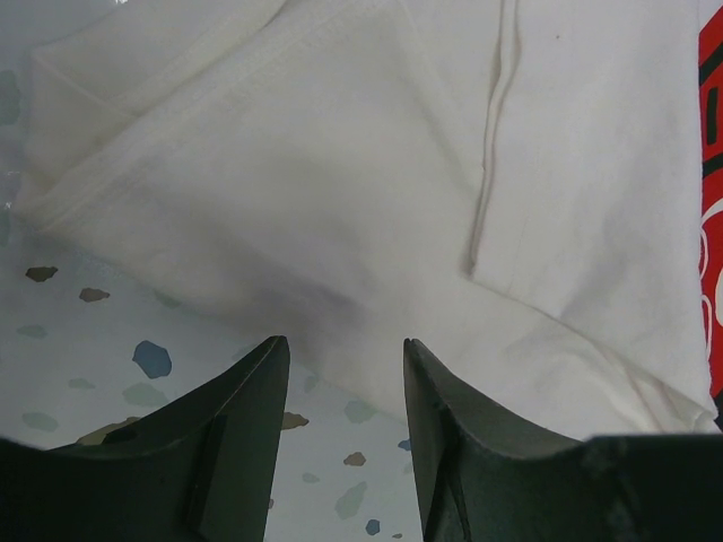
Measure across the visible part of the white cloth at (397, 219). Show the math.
Physical span ≈ 27.7 cm
Endpoints: (27, 219), (698, 219)
Apparent span = 698 - 27 = 671 px
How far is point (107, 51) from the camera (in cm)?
13.2
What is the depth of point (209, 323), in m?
0.163
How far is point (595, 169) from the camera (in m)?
0.189
